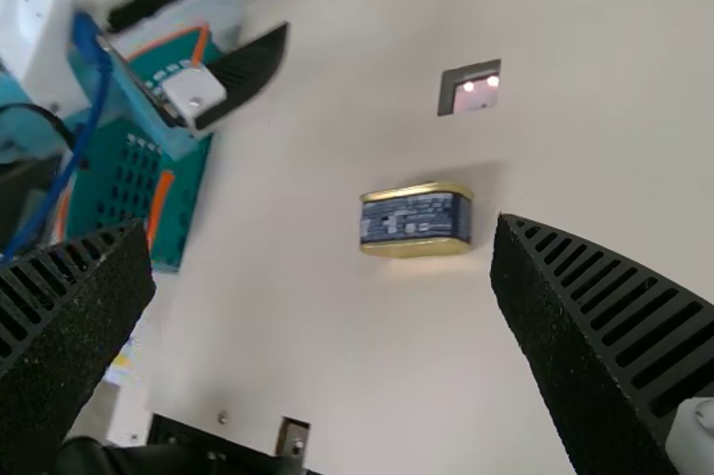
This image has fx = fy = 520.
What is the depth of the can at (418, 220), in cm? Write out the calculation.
Physical size ≈ 9.7 cm
Edges: (360, 220), (471, 220)
Size in the image = 471 − 360 = 111 px
Distance from the camera = focal length × physical size ÷ size in the image = 520 × 9.7 ÷ 111 = 45.4 cm
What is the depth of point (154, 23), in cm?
100.8
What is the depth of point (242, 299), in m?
0.613
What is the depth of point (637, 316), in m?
0.080
